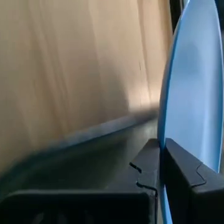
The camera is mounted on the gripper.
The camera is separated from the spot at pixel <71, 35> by 20.9 centimetres.
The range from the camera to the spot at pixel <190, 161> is 7.4 centimetres.
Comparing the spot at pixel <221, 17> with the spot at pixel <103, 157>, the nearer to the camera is the spot at pixel <103, 157>.
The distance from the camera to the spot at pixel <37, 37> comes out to 18.5 centimetres.
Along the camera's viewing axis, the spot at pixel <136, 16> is 28.1 centimetres out.
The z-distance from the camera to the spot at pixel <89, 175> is 22.5 centimetres.
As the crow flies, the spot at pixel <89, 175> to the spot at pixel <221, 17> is 269.5 centimetres.
